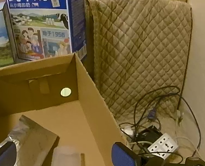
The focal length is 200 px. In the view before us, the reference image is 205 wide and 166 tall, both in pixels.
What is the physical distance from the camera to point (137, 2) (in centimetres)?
66.7

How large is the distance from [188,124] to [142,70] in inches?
13.09

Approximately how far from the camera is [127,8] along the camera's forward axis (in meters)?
0.667

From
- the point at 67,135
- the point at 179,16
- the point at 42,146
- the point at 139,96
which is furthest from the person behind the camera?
the point at 139,96

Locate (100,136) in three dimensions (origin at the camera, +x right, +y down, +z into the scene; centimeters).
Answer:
(-0.2, 9.5, 35.8)

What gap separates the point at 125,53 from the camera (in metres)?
0.735

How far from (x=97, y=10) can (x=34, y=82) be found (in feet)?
1.113

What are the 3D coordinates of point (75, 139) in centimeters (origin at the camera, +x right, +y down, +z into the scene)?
(-5.3, 11.4, 40.7)

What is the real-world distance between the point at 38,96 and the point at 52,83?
0.151ft

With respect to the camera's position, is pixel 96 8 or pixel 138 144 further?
pixel 138 144

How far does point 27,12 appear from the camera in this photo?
55.5 centimetres

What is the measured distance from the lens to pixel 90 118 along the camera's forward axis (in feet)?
1.346

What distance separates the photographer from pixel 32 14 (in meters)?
0.554

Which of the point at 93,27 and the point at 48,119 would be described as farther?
the point at 93,27

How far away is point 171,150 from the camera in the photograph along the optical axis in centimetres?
67.0

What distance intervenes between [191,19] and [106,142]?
0.642 metres

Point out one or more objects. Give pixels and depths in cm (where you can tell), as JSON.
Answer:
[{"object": "cardboard box", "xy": [93, 99]}, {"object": "silver foil pouch", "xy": [28, 153], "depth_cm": 30.1}]

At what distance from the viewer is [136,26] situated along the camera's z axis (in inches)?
27.56
